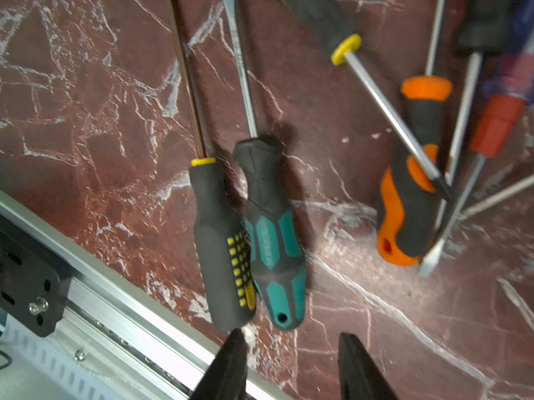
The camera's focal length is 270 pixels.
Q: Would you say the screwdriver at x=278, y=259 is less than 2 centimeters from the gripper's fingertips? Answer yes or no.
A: no
